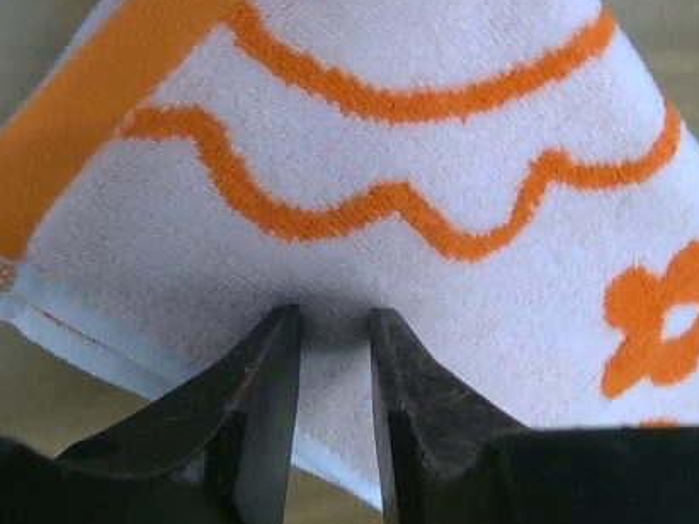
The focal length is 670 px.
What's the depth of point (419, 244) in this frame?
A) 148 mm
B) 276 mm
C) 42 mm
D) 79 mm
A)
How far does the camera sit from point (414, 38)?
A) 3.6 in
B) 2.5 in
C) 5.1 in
C)
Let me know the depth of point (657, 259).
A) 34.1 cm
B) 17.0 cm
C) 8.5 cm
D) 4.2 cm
B)
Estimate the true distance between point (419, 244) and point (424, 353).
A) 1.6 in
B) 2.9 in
A)
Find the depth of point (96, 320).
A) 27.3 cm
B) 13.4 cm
B)
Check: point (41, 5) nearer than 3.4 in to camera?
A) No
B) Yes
A)
